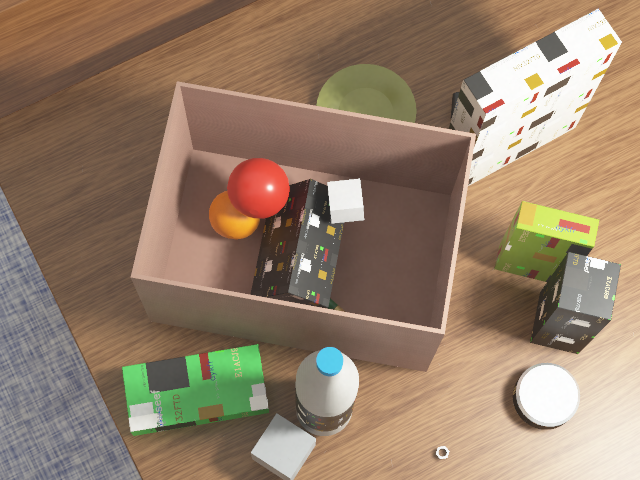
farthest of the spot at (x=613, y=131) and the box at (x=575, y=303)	spot at (x=613, y=131)
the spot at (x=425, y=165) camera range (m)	1.7
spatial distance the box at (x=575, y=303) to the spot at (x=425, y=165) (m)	0.3
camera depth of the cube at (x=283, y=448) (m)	1.6
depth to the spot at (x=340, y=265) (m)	1.8
